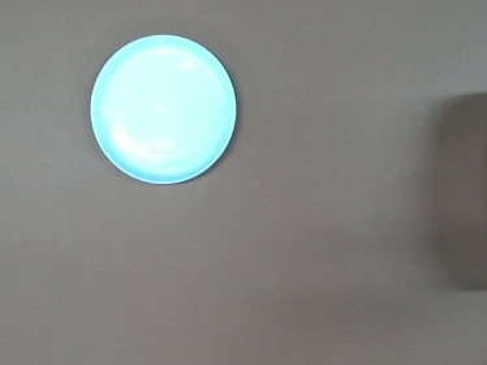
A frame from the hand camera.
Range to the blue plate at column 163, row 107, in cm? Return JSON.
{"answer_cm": 65.0}
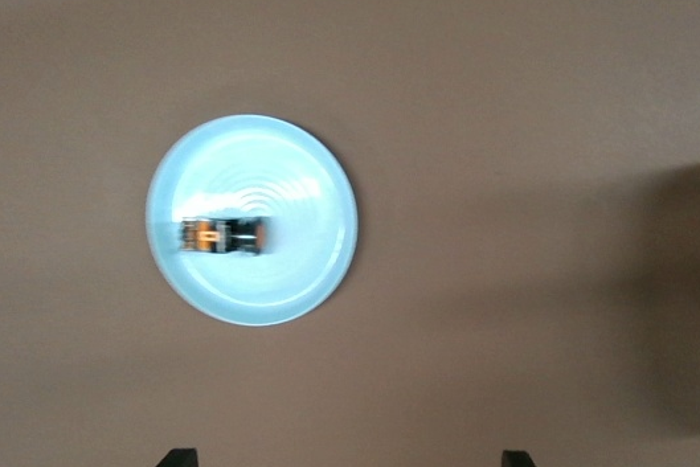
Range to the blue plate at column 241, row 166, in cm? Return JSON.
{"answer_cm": 45.5}
